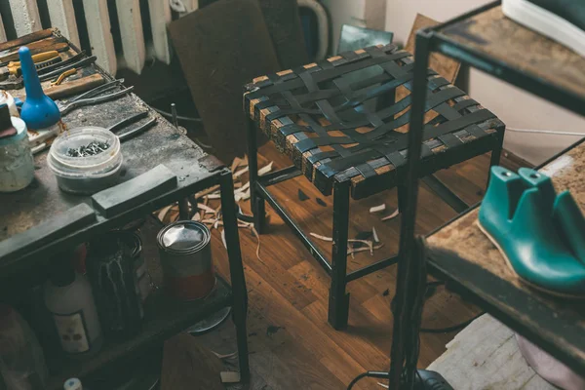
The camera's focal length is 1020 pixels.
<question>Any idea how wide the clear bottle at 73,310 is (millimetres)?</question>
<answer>71 mm.</answer>
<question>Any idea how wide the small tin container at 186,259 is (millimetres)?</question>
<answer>86 mm.</answer>
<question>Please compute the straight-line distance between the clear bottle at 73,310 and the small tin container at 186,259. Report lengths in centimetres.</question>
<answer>21.2 cm.</answer>
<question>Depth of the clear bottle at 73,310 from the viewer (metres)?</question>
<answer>1.619 m.</answer>
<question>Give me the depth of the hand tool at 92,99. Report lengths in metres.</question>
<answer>1.782 m.</answer>
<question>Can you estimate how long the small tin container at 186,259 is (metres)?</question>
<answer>0.135 m.</answer>
